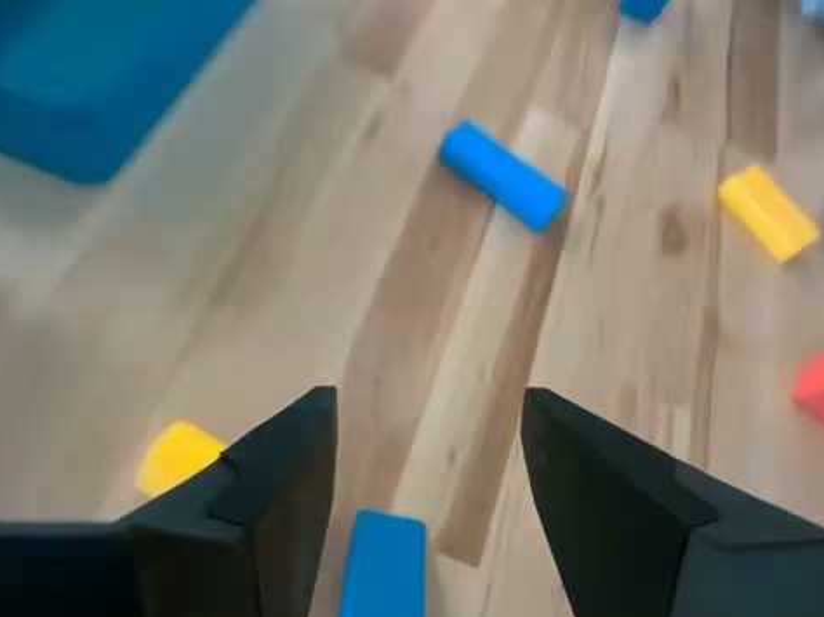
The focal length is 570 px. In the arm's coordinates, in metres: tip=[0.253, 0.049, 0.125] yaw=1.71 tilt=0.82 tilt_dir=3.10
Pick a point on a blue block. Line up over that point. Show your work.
Blue block: pixel (379, 565)
Where the gripper would land: (353, 510)
Offset right in the image ≈ 0.010 m
Offset up in the image ≈ -0.022 m
Image right, in the arm's axes = (cos(yaw), sin(yaw)) = (cos(1.71), sin(1.71)) = (-0.139, 0.990)
Image up, in the arm's axes = (-sin(yaw), cos(yaw)) = (-0.990, -0.139)
Move = offset right * image right + offset up * image up = 0.010 * (-0.139, 0.990) + (-0.022) * (-0.990, -0.139) = (0.020, 0.013) m
New position = tip + move = (0.253, 0.049) + (0.020, 0.013) = (0.273, 0.062) m
Length of the move = sqrt(0.020^2 + 0.013^2) = 0.024 m
Lined up to begin with (within 0.02 m)? 0.024 >= 0.02, so no
